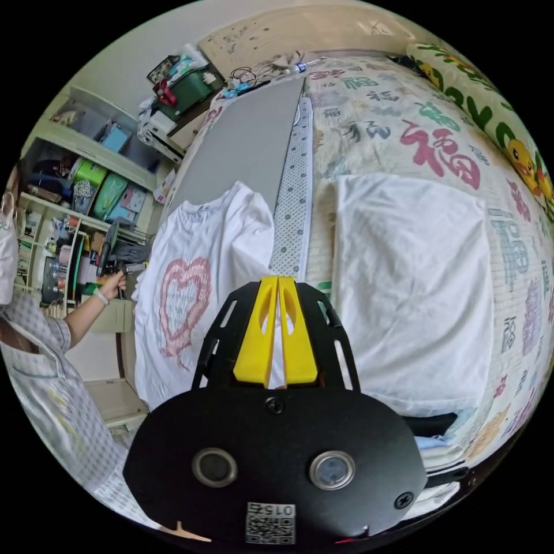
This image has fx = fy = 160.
Q: Range to the point at (329, 262)?
A: around 11.2 inches
Q: Which is farther from the spot the photo was taken from, the point at (291, 186) or the point at (358, 300)?
A: the point at (291, 186)
Q: which one closer to camera, the point at (366, 317) or the point at (179, 214)?
A: the point at (366, 317)
Q: Where along the depth axis is the point at (411, 196), counting from the camera?
A: around 7.5 inches
Q: how far apart the point at (179, 214) and the point at (358, 300)
A: around 23.6 inches
